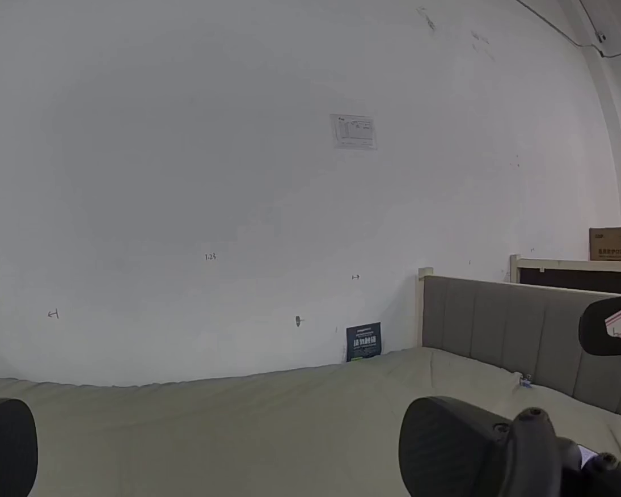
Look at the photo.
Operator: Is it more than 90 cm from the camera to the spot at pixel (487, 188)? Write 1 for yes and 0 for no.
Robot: 1
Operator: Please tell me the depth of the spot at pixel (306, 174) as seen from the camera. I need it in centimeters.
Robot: 132.1 cm
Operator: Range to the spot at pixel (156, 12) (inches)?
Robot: 42.6 in
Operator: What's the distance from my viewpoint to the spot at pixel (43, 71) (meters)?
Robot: 0.895 m
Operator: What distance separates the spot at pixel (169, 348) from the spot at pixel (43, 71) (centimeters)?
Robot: 131.0 cm
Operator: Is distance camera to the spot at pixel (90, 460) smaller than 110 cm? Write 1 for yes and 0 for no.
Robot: 1
